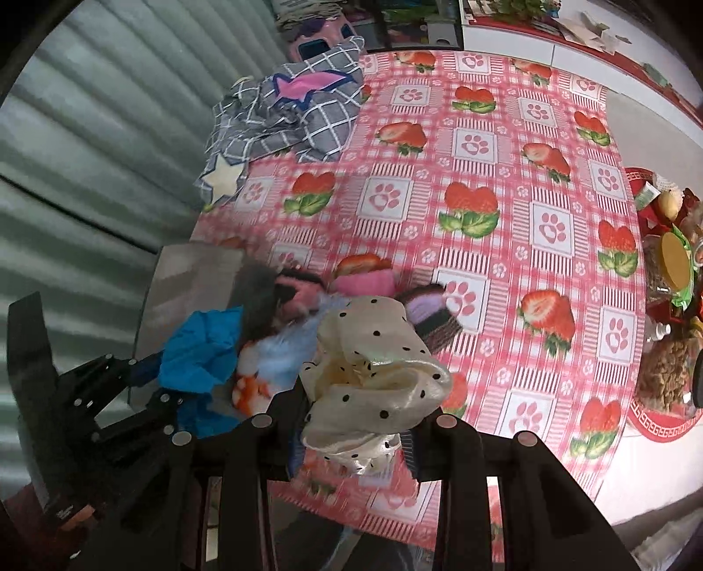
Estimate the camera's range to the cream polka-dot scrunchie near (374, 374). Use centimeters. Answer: I'd say 8.9 centimeters.
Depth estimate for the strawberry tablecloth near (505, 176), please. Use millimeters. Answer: Estimated at 321 millimeters.
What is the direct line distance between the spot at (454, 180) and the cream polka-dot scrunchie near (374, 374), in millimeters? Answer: approx 348 millimeters
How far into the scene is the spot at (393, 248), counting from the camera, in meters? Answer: It's 0.348 meters away.
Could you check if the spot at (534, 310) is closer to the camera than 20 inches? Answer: Yes.
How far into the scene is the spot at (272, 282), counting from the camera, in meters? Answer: It's roughly 0.361 meters from the lens.
